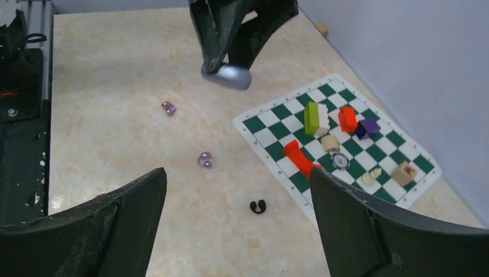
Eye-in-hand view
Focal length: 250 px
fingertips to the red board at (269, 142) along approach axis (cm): No red board in view.
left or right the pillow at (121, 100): Not in view.
